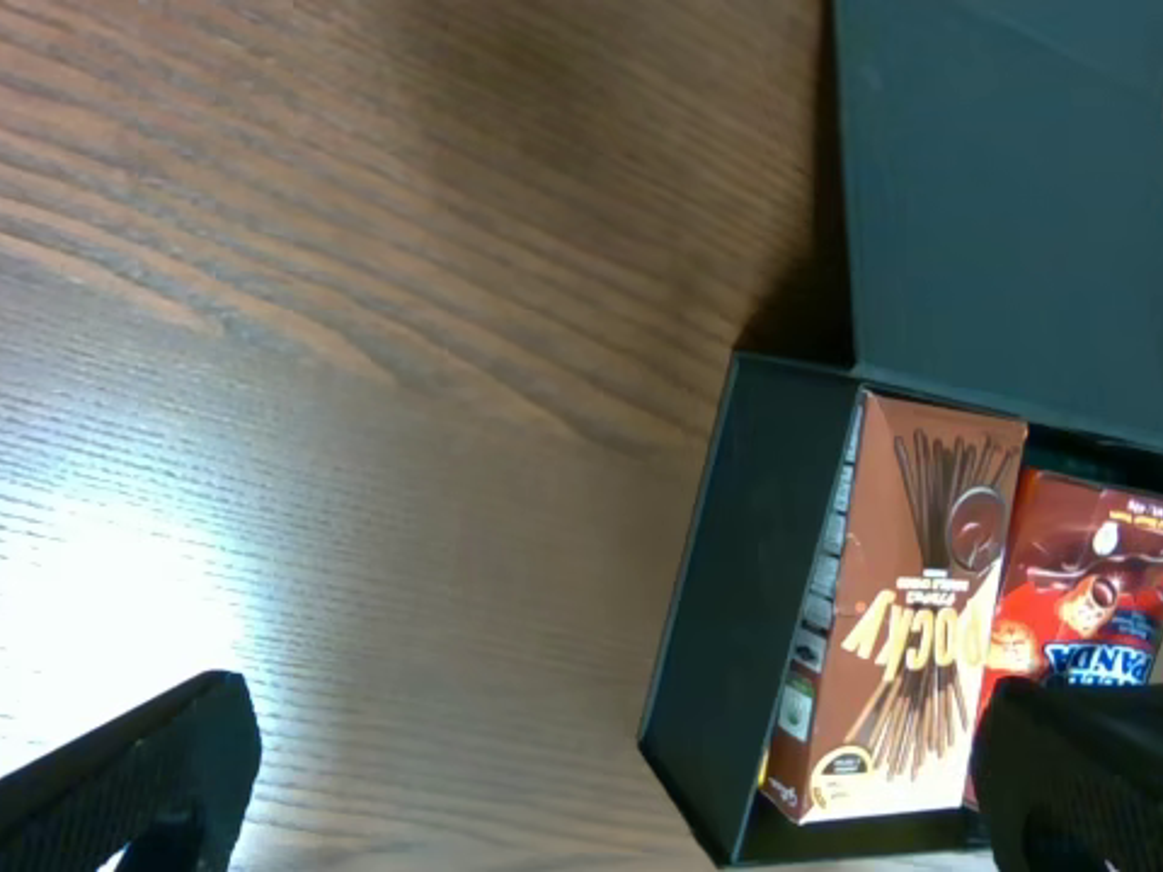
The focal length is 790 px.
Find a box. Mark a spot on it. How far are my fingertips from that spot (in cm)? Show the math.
Where the fingertips would meet: at (601, 715), depth ~ 9.5 cm
Box: at (880, 691), depth ~ 27.4 cm
Ahead = object depth - fingertip depth = 27.4 - 9.5 = 17.9 cm
Right of the fingertips ~ 9.6 cm
Down from the fingertips ~ 5.5 cm
Distance = sqrt(ahead**2 + right**2 + down**2) = sqrt(17.9**2 + 9.6**2 + 5.5**2) = 21.0 cm
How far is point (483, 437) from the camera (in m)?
0.300
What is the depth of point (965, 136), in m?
0.307
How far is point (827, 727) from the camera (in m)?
0.270
